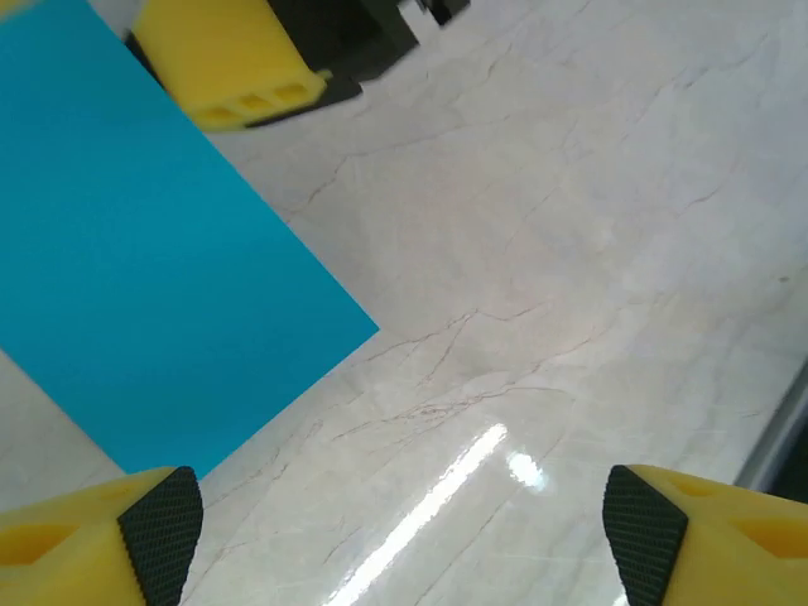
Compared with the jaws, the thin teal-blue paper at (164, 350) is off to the left.
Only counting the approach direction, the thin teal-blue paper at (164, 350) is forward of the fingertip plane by seven centimetres.
